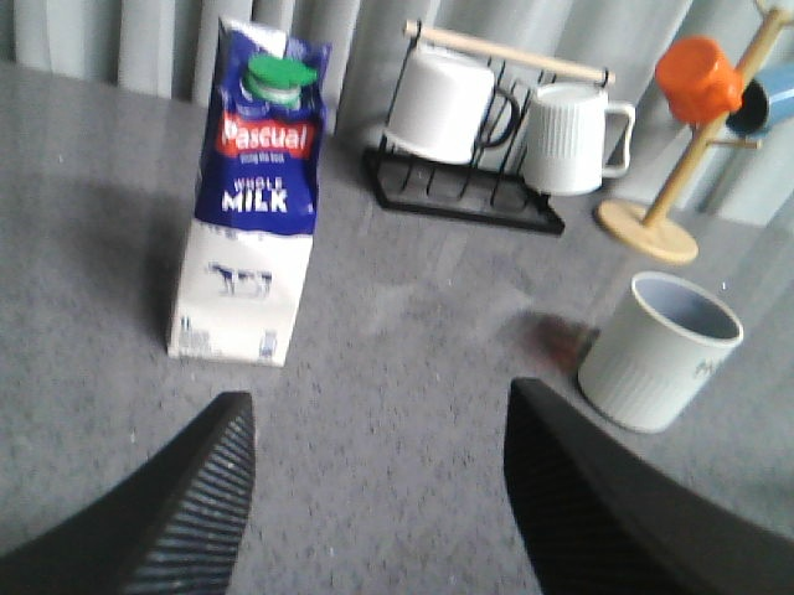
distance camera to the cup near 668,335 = 41.2 cm
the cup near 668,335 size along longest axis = 12.1 cm
